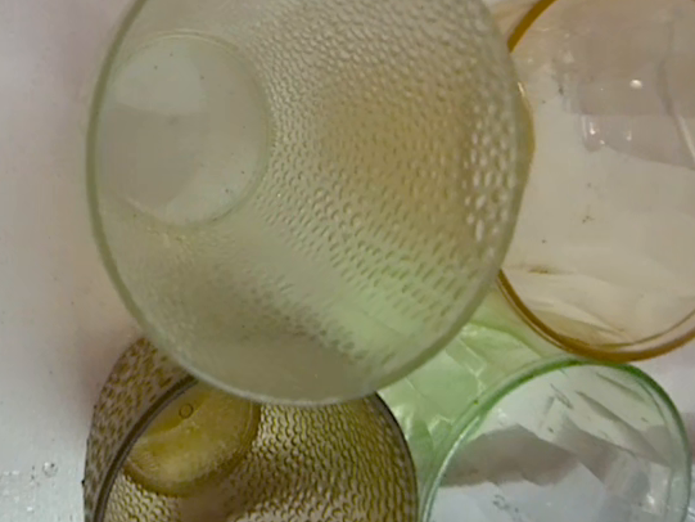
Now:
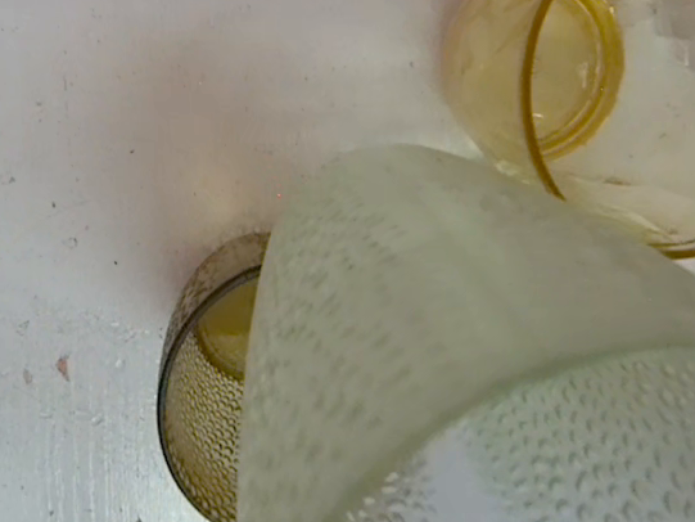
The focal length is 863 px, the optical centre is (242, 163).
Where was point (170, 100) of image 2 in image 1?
[43, 193]
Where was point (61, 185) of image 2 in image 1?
out of view
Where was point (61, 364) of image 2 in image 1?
out of view
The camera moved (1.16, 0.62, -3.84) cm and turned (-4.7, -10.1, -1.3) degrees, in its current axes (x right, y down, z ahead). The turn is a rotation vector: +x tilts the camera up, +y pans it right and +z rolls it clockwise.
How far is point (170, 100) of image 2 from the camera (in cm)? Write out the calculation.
In image 1: (43, 193)
Lens distortion: small
Without the rotation = (43, 193) rotated by (4.7, 10.1, 1.3) degrees = (199, 119)
Disparity in x = 199 - 170 = 29 px
Pixels from centre = 199 - 242 = -43 px
Depth = (focal length * move right - pixels from centre * move ahead) / disparity = (863 * 1.16 - (-43) * (-3.84)) / 29 = (1001.08 - 165.12) / 29 = 835.96 / 29 = 28.8 cm
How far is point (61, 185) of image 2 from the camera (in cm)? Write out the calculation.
In image 1: out of view, so can't triangulate
Depth by eye ~ 28.4 cm
